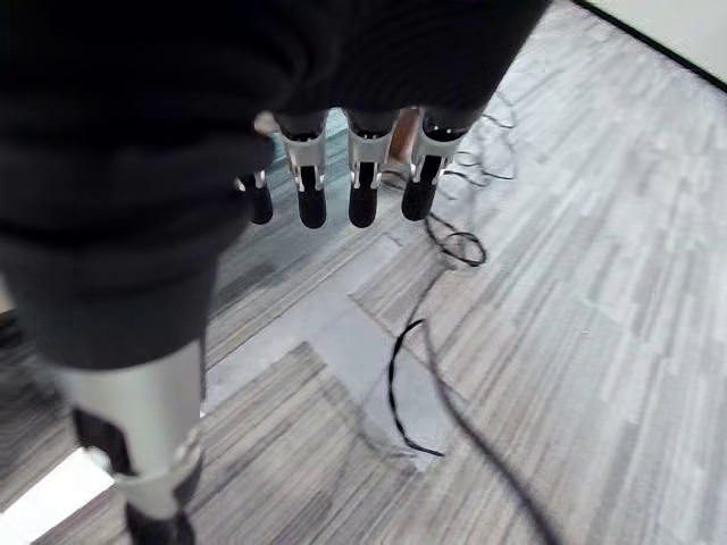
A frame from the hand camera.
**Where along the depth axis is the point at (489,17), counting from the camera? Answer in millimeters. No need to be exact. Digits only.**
67

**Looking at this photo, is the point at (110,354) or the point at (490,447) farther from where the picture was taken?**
point at (490,447)

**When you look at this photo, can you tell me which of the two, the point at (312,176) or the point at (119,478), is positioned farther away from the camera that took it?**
point at (312,176)

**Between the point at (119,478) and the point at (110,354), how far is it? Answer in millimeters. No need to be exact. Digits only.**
54

